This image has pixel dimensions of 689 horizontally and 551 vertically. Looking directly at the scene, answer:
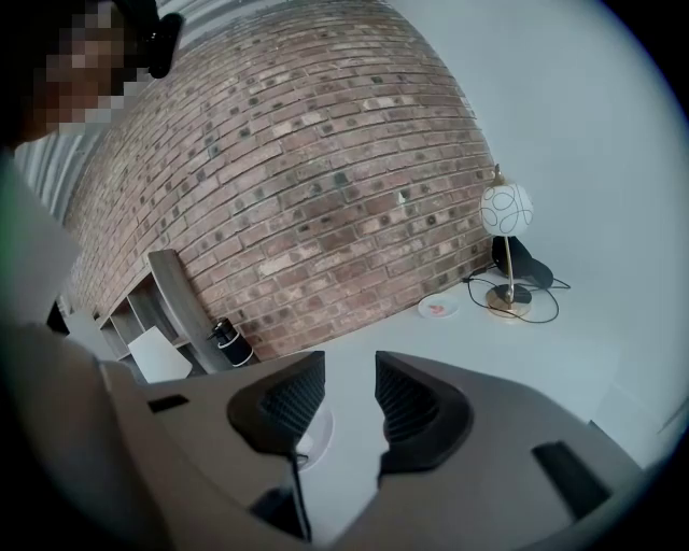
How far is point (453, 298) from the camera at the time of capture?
0.539 meters

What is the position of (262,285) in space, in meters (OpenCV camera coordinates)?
(-0.301, 0.050, 0.522)

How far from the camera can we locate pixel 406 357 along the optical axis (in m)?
0.091

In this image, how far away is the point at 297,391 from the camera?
0.236ft

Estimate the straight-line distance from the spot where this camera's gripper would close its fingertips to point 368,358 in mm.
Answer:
411

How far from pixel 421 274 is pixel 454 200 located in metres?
0.317

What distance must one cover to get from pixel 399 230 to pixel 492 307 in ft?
1.287

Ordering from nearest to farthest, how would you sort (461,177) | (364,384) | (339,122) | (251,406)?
1. (251,406)
2. (364,384)
3. (339,122)
4. (461,177)

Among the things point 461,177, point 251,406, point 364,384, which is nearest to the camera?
point 251,406

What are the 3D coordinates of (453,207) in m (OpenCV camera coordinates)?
(0.396, -0.245, 0.540)

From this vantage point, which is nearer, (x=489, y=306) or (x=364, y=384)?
(x=364, y=384)

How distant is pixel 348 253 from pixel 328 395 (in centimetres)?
42.6

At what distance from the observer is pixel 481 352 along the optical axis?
1.028ft

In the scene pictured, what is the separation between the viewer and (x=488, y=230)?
1.040 ft

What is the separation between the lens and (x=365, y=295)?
577 mm

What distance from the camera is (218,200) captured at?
0.433 m

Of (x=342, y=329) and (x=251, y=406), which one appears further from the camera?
(x=342, y=329)

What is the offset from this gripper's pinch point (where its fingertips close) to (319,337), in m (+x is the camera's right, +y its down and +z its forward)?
(-0.110, 0.200, 0.488)

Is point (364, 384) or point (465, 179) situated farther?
point (465, 179)

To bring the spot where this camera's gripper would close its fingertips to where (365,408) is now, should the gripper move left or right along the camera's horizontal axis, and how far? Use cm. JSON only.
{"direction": "right", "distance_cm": 4.3}

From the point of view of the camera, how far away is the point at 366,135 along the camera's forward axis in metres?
0.445

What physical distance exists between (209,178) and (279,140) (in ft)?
0.891

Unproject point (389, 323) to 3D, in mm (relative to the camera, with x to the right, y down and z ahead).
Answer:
(143, 190, 571)

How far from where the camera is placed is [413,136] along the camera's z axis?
46.1cm

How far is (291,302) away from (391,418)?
1.717ft

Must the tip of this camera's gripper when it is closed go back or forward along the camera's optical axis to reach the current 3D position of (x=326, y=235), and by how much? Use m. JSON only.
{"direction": "forward", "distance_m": 0.405}

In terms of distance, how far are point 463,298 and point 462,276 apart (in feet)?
0.452
